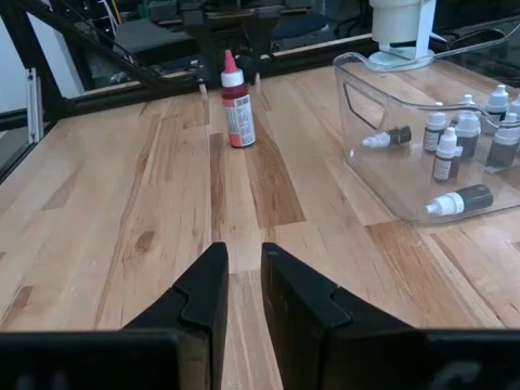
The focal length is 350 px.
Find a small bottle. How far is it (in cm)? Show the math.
Pixel: (473, 198)
Endpoints: (426, 209), (491, 194)
Span in the image = √((491 − 426)² + (209 − 194)²) = 67 px
Physical span ≈ 5.2 cm
Depth = focal length × physical span ÷ span in the image = 350 × 5.2 ÷ 67 = 27.2 cm
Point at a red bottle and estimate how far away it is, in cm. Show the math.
Pixel: (235, 88)
Endpoints: (227, 50), (244, 146)
Span in the image = √((244 − 227)² + (146 − 50)²) = 97 px
Physical span ≈ 11.9 cm
Depth = focal length × physical span ÷ span in the image = 350 × 11.9 ÷ 97 = 42.9 cm
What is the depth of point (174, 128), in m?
0.573
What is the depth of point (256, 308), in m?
0.252
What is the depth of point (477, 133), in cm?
28.3
